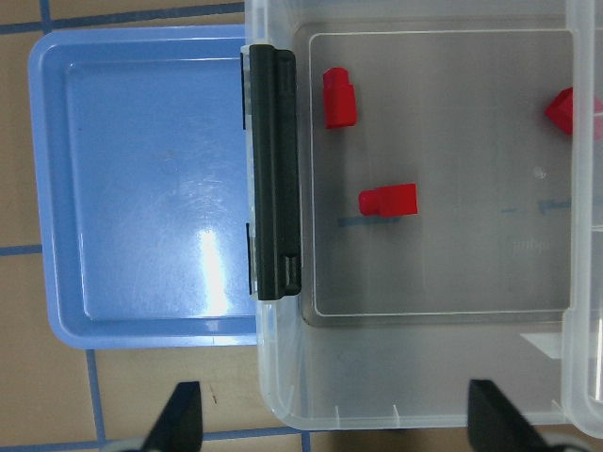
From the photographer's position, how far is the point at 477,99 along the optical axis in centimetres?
47.2

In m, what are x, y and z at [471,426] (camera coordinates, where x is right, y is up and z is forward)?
(0.055, -0.066, 0.143)

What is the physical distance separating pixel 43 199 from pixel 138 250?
11.1 cm

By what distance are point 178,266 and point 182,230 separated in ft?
0.134

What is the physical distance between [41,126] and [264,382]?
1.170 feet

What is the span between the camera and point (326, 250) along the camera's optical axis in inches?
19.17

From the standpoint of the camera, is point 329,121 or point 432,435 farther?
point 432,435

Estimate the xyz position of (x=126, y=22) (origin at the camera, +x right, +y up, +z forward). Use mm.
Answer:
(-194, 221, 471)

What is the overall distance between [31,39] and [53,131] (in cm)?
10.7

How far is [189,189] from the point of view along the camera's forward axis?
0.481m

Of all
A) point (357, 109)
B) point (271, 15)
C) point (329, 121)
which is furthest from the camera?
point (357, 109)

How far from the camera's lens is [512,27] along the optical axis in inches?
18.37

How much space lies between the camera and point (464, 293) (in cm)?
49.1

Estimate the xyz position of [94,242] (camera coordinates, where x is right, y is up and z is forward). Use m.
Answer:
(-0.236, -0.019, 0.488)

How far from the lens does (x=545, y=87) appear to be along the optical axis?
47.1cm

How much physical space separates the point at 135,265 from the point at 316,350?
0.731 ft

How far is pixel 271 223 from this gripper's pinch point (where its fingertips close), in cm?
17.0

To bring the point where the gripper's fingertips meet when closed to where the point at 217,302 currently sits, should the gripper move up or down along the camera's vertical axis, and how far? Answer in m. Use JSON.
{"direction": "down", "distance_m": 0.029}

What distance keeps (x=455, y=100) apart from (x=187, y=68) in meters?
0.292

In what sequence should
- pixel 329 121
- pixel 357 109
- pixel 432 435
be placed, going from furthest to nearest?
pixel 432 435
pixel 357 109
pixel 329 121

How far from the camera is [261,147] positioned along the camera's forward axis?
1.016ft

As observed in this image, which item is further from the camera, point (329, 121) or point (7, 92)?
point (7, 92)

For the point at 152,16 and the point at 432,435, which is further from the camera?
the point at 432,435

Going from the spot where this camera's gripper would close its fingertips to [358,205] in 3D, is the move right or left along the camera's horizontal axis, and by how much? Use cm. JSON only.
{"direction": "right", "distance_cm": 4.7}

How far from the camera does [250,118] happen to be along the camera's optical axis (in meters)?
0.312

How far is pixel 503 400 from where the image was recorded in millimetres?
128

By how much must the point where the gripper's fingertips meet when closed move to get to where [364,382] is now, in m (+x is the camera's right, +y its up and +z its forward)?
(0.039, -0.079, 0.221)
